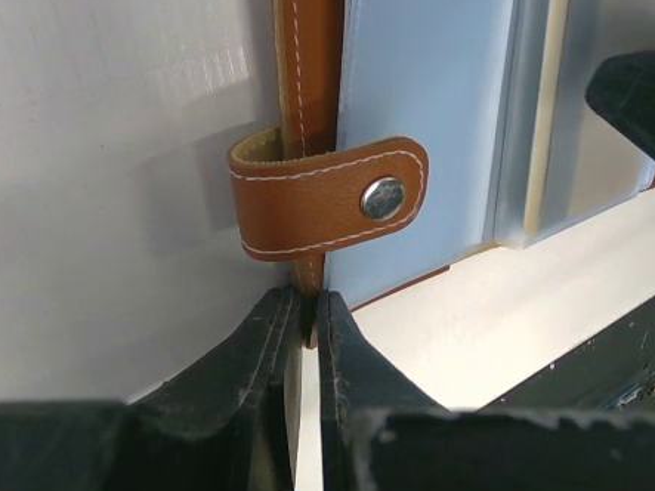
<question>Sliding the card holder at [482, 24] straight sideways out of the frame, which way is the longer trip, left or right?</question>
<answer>left</answer>
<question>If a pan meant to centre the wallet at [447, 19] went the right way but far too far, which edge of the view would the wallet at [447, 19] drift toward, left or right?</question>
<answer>left</answer>
